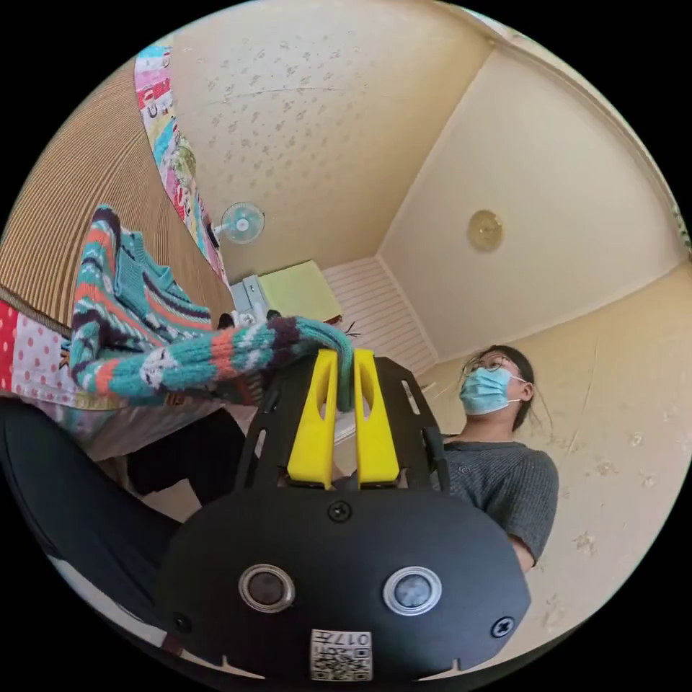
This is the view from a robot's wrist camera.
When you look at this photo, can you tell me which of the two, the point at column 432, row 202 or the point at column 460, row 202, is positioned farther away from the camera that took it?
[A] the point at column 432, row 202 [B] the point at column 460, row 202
[A] the point at column 432, row 202
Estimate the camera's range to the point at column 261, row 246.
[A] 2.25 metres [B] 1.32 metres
[A] 2.25 metres
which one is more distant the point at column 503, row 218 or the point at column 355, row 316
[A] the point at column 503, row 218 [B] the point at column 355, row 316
[B] the point at column 355, row 316
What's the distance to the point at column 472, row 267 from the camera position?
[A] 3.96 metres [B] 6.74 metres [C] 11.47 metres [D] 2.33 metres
[D] 2.33 metres
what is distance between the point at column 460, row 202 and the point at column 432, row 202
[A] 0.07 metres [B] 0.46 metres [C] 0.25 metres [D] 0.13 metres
[B] 0.46 metres
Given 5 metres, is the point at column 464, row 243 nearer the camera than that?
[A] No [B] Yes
[B] Yes
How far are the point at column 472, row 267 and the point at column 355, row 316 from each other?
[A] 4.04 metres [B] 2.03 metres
[B] 2.03 metres
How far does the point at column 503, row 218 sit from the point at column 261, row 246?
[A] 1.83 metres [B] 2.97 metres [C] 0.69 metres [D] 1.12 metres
[B] 2.97 metres
